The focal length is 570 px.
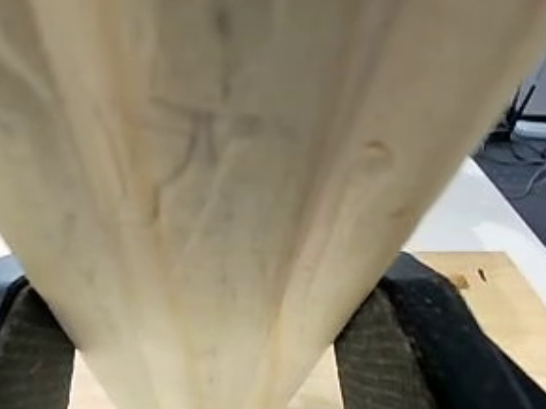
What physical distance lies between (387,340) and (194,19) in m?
0.045

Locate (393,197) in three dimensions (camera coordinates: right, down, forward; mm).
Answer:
(12, -1, 59)

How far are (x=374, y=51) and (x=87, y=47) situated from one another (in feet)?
0.077

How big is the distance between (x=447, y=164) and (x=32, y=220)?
0.042 meters

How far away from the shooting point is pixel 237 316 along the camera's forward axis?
7.2cm

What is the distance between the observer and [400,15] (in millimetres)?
46

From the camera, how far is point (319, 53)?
0.047 m

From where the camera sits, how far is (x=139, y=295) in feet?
0.220

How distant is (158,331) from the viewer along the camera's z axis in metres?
0.074

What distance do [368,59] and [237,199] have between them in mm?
18

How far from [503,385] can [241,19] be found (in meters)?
0.046

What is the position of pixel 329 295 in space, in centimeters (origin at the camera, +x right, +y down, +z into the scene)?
(0.7, 1.1, 7.1)

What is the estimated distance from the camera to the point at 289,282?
0.220ft

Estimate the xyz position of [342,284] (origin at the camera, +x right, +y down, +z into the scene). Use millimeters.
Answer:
(8, 10, 69)

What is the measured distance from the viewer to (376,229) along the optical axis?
6.2cm

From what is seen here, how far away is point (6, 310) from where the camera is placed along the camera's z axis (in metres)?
0.064

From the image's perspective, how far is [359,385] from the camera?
0.260 ft
